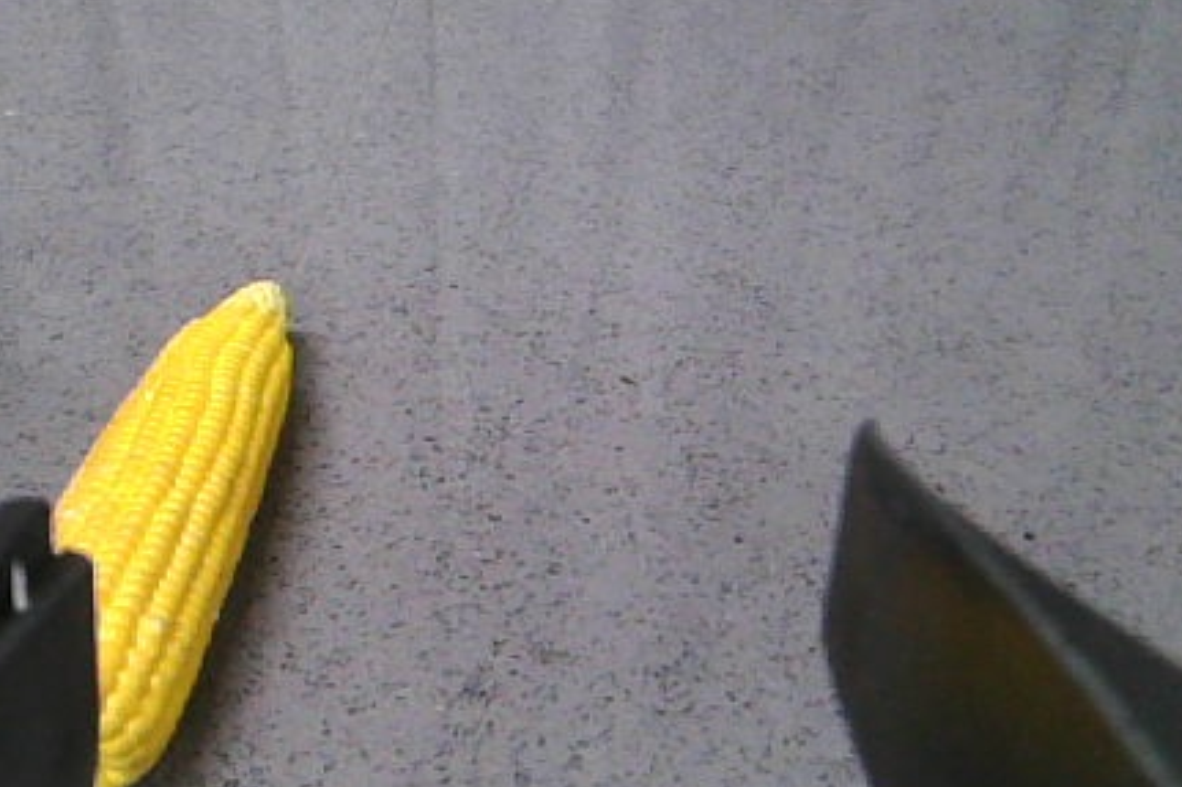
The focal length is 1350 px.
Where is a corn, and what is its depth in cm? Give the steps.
Location: (157, 505)
Edges: (59, 499), (236, 558)
Size in pixels = sqrt((236 - 59)^2 + (558 - 499)^2) = 187 px
True size ≈ 4.8 cm
Distance from the camera = focal length * true size / size in pixels = 1350 * 4.8 / 187 = 34.7 cm
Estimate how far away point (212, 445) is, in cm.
36.4
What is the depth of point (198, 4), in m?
0.714
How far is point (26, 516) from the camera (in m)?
0.108
